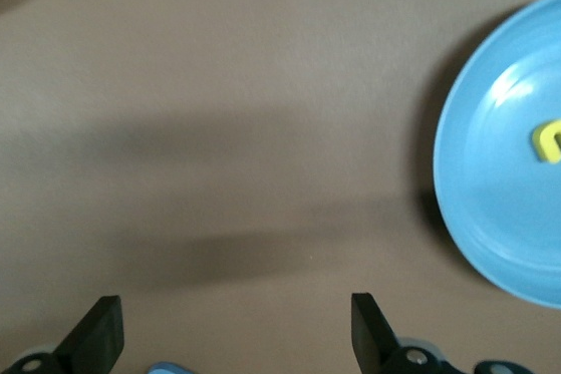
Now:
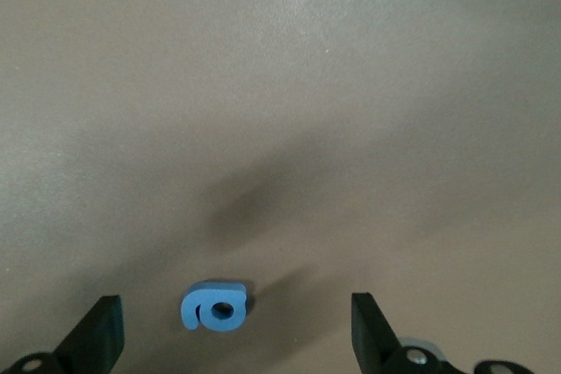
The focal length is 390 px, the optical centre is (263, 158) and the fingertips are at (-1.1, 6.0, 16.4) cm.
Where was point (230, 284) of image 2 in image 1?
[183, 371]
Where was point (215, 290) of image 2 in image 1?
out of view
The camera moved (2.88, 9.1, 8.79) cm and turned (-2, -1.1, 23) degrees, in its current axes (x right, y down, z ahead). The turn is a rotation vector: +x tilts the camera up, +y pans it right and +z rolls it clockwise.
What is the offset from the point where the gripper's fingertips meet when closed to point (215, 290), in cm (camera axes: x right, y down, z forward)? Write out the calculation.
In image 1: out of view, so can't triangulate
Depth by eye ≈ 19.4 cm
Right of the camera = (x − centre x) × depth / focal length = (215 − 263) × 19.4 / 390 = -2.4 cm
Down from the camera = (y − centre y) × depth / focal length = (290 − 158) × 19.4 / 390 = 6.6 cm
From the fingertips = (right, down, depth) − fingertips = (-2.4, 6.6, 19.4) − (-1.1, 6.0, 16.4) = (-1.3, 0.6, 3.0) cm
Would the fingertips close on that exact spot? no
